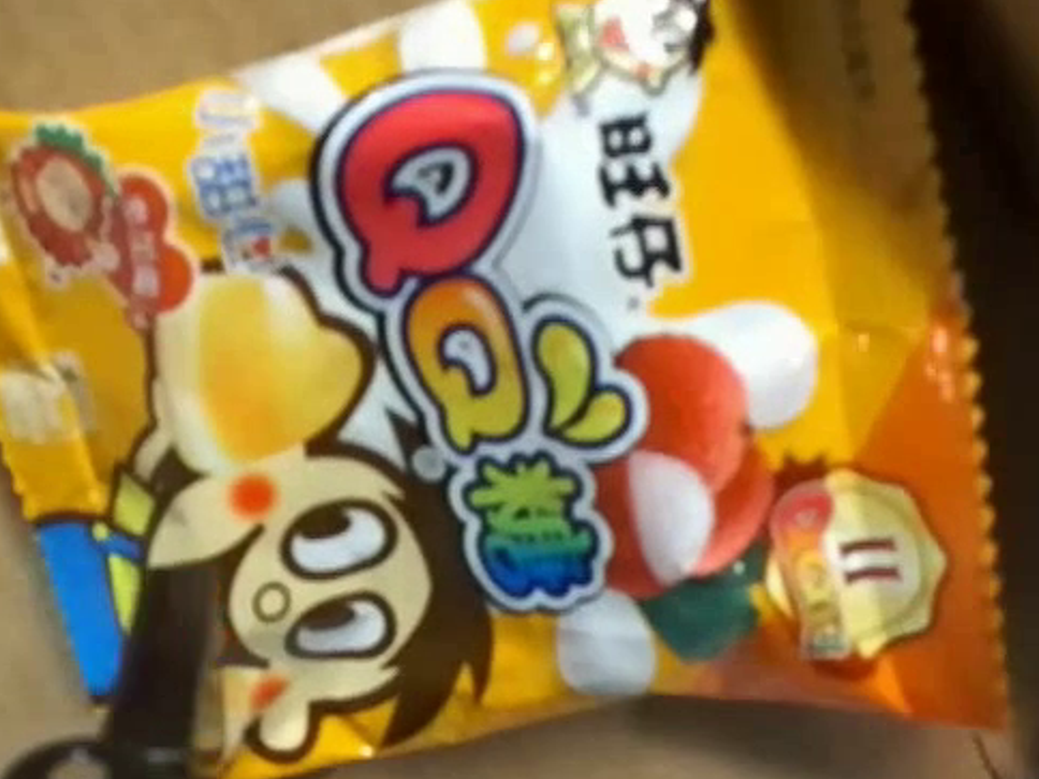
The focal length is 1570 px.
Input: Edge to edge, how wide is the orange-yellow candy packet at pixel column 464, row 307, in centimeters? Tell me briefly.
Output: The breadth of the orange-yellow candy packet at pixel column 464, row 307 is about 11.2 cm.
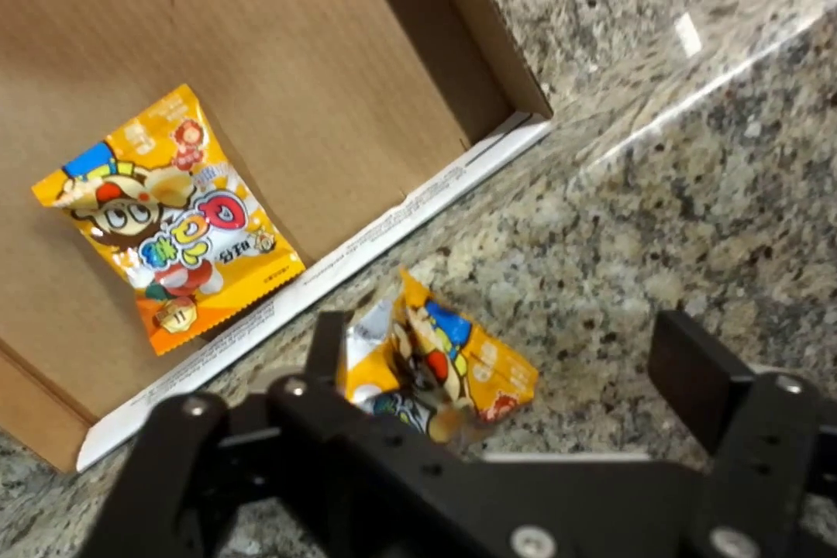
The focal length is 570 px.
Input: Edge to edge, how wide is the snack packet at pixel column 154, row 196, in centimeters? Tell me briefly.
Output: The breadth of the snack packet at pixel column 154, row 196 is about 8.2 cm.
